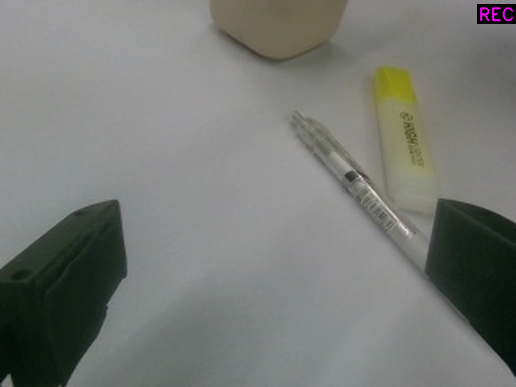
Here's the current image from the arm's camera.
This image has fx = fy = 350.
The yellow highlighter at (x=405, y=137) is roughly 1 in across.
